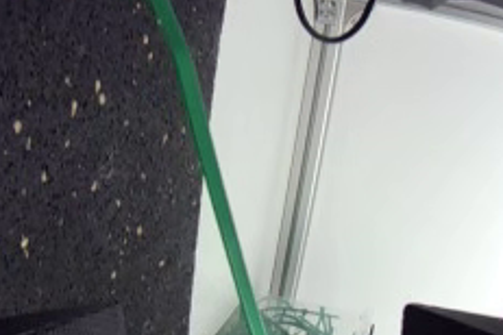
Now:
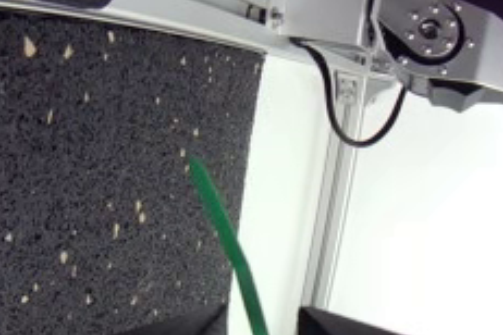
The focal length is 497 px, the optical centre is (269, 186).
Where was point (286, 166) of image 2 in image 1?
[262, 78]
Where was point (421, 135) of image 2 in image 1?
[403, 58]
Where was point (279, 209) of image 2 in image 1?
[256, 122]
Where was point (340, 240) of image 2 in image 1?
[321, 162]
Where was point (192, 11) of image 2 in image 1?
out of view
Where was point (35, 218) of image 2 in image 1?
out of view
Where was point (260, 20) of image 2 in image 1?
out of view
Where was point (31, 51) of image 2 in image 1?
out of view
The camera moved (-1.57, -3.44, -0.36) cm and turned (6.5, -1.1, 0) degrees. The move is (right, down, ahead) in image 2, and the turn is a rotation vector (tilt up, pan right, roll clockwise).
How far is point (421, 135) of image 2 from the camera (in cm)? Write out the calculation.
Match in image 1: (403, 58)
Lens distortion: too large to triangulate
Depth by eye ≈ 72.3 cm
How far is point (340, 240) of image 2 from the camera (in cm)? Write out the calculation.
Match in image 1: (321, 162)
Lens distortion: small
Corrected for the turn = (321, 162) rotated by (-6.5, 1.1, 0) degrees = (331, 218)
Shift in y = 218 − 240 = -22 px
Pixels from centre = 218 − 186 = 32 px
Depth = (focal length × move down − pixels from centre × move ahead) / shift = (497 × (-3.44) − 32 × (-0.36)) / (-22) = (-1709.68 − (-11.52)) / (-22) = -1698.16 / (-22) = 77.2 cm
